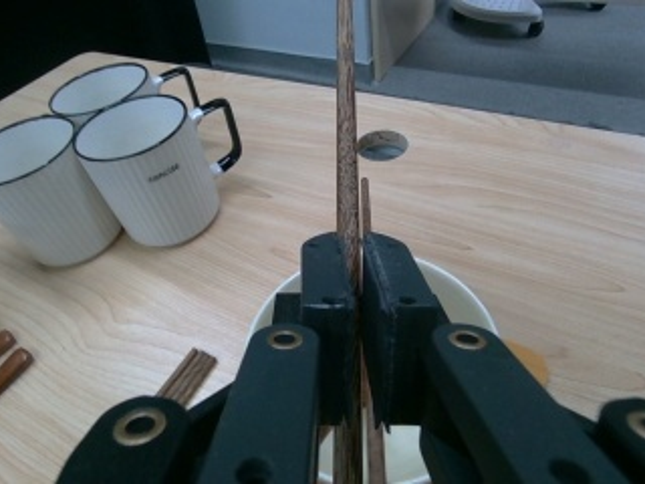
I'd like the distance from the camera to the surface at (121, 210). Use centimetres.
33.2 centimetres.
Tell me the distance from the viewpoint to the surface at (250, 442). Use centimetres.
5.1 centimetres.
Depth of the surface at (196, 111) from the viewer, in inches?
13.6 inches.
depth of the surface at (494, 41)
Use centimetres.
172.4 centimetres.
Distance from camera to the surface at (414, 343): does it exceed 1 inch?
Yes.
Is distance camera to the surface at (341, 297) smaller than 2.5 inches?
No.
